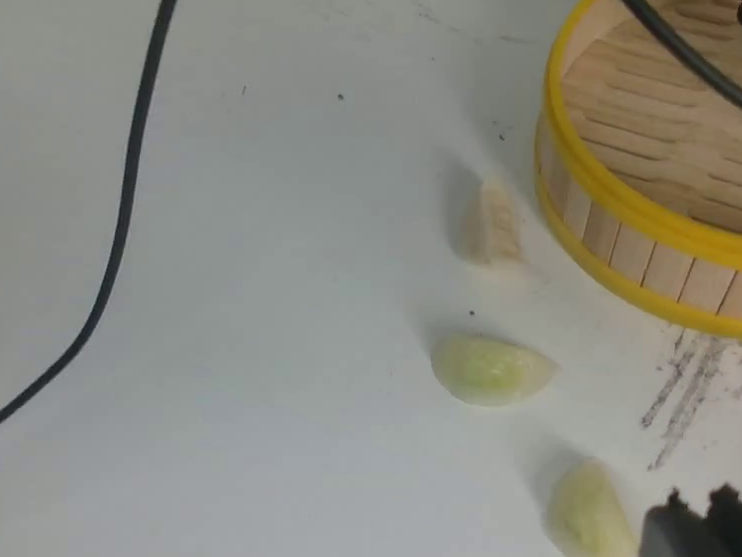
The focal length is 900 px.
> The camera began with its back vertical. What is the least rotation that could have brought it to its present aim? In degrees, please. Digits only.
53
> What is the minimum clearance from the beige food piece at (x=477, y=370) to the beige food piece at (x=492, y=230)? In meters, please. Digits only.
0.061
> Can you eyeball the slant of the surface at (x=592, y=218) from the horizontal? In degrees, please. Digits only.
90
